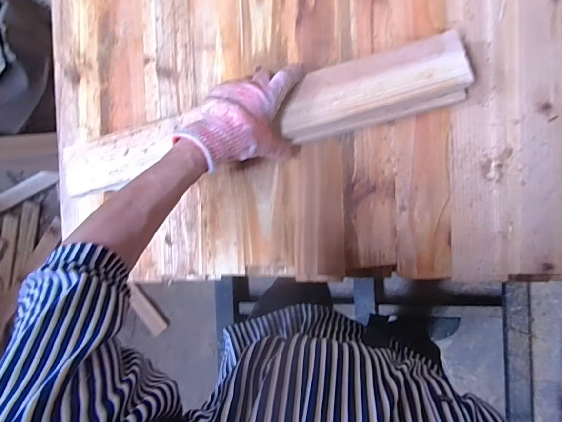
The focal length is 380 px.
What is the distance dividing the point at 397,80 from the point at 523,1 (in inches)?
8.13

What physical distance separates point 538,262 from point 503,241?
50 mm

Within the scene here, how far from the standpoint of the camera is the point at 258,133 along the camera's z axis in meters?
0.447

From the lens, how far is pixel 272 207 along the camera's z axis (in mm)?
539

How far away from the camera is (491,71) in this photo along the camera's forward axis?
19.80 inches

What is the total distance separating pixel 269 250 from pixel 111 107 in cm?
31.9

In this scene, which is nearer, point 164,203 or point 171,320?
point 164,203

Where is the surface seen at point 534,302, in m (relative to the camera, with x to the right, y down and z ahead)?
(0.847, 0.305, 1.258)

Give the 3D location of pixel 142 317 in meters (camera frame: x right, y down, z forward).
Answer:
(-0.520, 0.399, 1.418)

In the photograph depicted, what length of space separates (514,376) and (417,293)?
36.4cm

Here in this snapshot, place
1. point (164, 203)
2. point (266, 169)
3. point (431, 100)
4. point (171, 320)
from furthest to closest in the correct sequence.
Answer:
point (171, 320), point (266, 169), point (431, 100), point (164, 203)

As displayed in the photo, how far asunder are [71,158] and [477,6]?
0.585 meters

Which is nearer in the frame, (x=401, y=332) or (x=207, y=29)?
(x=207, y=29)

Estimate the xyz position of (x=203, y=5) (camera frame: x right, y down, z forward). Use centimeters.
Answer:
(-11.2, -29.6, 54.5)

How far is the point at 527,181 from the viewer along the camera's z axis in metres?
0.496

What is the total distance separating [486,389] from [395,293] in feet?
1.483

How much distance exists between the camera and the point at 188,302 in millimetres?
1412

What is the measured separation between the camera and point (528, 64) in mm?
495

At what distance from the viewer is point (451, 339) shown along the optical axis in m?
1.282

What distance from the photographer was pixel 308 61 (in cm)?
53.0

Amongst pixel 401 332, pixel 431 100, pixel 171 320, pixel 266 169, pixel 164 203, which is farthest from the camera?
pixel 171 320

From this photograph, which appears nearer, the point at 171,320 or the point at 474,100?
the point at 474,100

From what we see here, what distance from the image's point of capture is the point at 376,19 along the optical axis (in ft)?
1.702
